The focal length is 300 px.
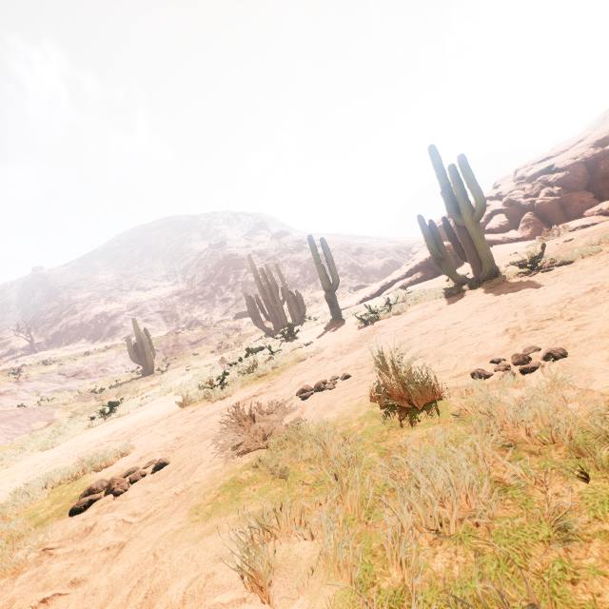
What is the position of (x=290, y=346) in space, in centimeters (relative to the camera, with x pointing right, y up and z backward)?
(-40, -123, -882)

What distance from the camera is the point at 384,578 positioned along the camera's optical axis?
1.10 meters

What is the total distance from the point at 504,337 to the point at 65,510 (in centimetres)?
467

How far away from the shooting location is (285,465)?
83.1 inches

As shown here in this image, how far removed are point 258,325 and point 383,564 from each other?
767 inches

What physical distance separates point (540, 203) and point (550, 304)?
50.2ft

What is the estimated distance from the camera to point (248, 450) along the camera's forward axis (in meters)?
2.60

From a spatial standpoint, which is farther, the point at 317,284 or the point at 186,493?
the point at 317,284

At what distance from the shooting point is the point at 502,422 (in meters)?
1.72

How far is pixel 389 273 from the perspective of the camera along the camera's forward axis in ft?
156

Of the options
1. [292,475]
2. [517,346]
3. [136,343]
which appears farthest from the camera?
[136,343]

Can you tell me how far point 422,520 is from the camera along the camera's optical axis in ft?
3.99

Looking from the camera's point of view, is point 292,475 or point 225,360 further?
point 225,360

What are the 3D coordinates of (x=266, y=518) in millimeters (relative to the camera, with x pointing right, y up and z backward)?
(-194, -1104, -1574)

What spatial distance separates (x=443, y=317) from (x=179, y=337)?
30.0m

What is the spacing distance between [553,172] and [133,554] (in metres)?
21.4

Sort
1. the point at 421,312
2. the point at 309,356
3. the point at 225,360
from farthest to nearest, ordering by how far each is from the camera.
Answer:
the point at 225,360 > the point at 421,312 > the point at 309,356

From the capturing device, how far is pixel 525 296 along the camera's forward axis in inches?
181

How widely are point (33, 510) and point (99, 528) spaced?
1.65 meters

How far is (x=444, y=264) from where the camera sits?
816 centimetres

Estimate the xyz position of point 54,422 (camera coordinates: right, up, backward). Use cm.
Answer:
(-1022, -485, -1245)

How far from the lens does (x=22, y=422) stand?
1166 cm
